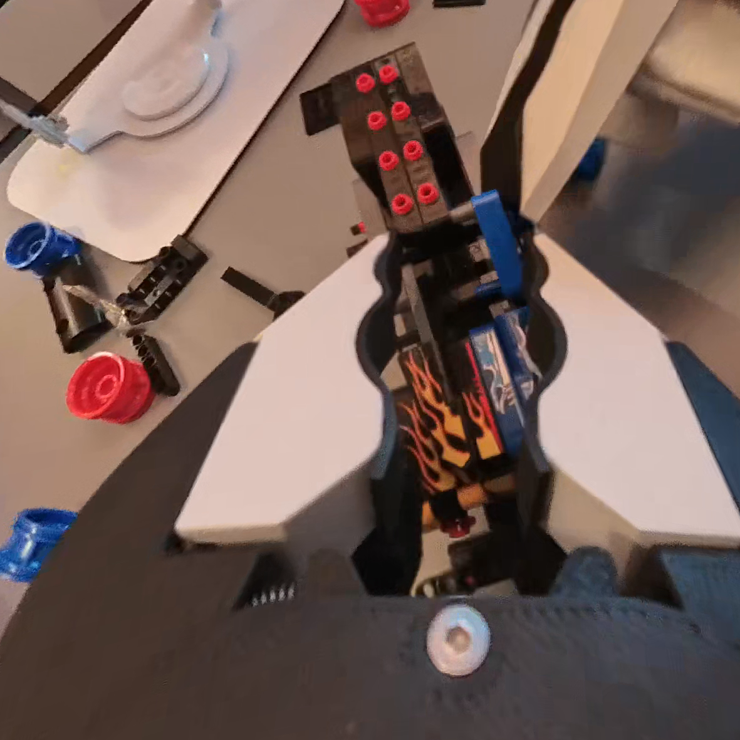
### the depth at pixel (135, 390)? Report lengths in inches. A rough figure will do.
Around 10 in.

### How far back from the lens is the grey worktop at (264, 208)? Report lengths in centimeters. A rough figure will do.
Roughly 28 cm.

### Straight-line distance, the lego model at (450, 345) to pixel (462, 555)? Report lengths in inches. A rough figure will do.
Looks like 2 in.

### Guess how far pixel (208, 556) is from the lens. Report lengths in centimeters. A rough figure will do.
7 cm from the camera.

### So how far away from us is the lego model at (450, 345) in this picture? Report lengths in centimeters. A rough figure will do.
It's about 14 cm away.

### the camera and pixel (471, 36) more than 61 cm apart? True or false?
false

